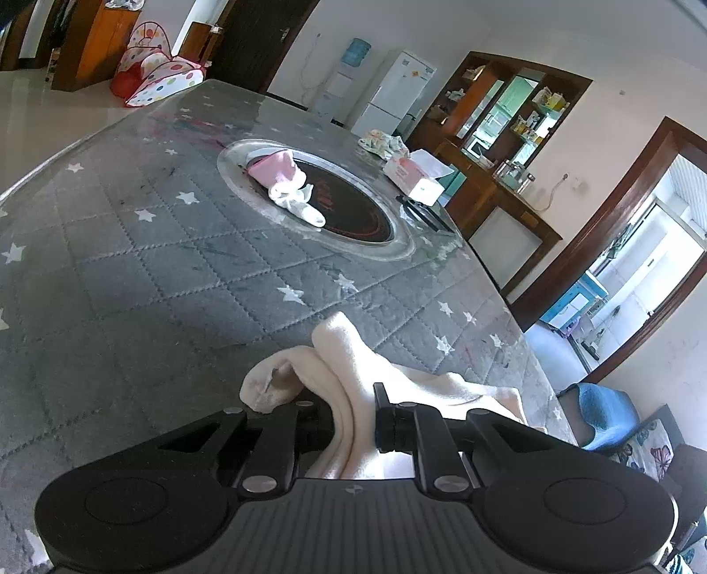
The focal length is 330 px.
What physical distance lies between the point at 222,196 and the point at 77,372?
24.4cm

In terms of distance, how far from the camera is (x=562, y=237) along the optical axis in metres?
1.887

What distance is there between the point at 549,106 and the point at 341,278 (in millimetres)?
3041

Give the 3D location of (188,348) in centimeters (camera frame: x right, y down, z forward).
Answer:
(-10.2, 2.3, 18.1)

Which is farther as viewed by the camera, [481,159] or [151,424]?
[481,159]

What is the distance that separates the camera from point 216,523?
0.045 metres

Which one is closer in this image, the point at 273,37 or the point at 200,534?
the point at 200,534

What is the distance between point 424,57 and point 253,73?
2.213m

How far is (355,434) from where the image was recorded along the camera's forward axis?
0.380 ft

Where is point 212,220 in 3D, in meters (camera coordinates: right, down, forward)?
(-0.134, -0.083, 0.278)

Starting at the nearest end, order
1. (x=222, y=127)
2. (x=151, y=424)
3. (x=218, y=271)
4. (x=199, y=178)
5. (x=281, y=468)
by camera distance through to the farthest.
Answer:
(x=281, y=468), (x=151, y=424), (x=218, y=271), (x=199, y=178), (x=222, y=127)

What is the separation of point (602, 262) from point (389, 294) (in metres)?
3.701

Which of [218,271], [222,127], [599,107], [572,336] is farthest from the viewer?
[572,336]

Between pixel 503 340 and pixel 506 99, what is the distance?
4003mm

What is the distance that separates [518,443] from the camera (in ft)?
0.244

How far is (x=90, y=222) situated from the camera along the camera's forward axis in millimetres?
194

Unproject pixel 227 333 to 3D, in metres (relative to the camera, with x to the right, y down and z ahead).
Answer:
(-0.085, 0.016, 0.205)

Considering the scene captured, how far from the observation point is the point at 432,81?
3496 mm

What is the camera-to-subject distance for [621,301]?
3003 mm

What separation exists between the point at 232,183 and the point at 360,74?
4.125 meters

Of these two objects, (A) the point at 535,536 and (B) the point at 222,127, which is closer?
(A) the point at 535,536

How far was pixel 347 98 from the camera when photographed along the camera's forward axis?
3.555 m

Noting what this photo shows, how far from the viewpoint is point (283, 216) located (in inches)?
13.76
